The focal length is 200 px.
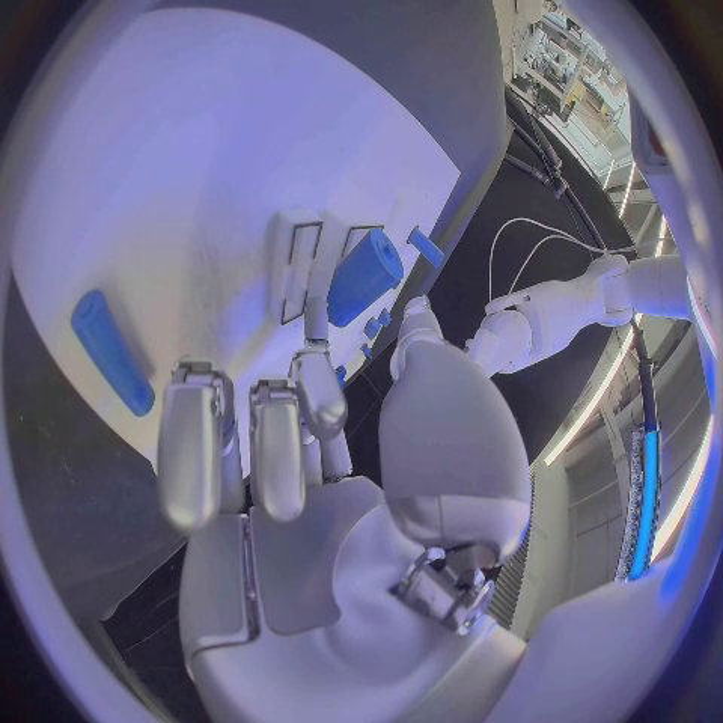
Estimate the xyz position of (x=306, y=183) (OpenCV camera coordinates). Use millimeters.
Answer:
(-24, -72, 86)

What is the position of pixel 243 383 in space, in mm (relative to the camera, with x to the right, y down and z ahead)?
(-88, 15, 147)

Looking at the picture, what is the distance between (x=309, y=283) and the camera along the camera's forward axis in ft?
0.40

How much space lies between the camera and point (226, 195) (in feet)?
0.20

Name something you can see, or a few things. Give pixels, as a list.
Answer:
- blue bar [110, 351]
- board [179, 152]

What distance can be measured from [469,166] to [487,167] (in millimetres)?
176

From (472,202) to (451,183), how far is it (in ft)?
0.90

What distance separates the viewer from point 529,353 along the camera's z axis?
0.898 feet

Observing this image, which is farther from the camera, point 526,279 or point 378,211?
point 526,279

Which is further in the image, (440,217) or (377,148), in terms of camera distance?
(440,217)

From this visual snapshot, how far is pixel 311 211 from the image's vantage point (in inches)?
3.83

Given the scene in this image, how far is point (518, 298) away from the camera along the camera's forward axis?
0.907 ft

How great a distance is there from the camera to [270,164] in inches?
2.62

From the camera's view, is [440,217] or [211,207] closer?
[211,207]

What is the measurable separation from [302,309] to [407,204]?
0.450 ft

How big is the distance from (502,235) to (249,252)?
75.2cm

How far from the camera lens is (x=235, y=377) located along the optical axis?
0.441ft

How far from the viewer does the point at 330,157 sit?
3.36 inches
